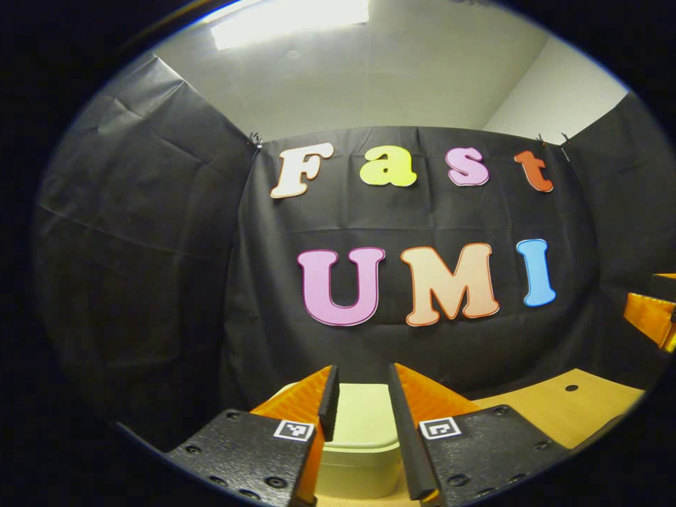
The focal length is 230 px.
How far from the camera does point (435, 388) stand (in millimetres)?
90

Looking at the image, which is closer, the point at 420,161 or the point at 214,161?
the point at 214,161

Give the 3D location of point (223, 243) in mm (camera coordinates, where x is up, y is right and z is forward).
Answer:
(42, -443, 775)

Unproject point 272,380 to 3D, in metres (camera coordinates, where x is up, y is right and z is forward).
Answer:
(-0.566, -0.279, 0.721)

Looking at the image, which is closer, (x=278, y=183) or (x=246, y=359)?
(x=246, y=359)

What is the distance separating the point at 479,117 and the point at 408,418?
7.976ft

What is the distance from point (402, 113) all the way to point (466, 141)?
1242mm

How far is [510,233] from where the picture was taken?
2.000 ft

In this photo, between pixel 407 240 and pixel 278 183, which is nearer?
pixel 407 240

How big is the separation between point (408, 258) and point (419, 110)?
1783 millimetres

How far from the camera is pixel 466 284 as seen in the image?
2.031ft

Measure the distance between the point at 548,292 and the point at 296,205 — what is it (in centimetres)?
102.1

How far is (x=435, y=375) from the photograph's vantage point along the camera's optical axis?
588mm

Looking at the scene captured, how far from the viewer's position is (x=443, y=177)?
72.6 centimetres

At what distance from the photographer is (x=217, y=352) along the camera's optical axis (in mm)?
670

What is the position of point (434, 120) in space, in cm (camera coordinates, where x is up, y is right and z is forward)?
(145.9, 86.4, 160.4)

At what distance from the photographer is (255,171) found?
902 millimetres

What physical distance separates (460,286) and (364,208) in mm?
445

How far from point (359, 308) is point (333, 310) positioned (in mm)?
85

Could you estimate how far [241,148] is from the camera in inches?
32.51

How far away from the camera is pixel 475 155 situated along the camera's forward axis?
0.707 m
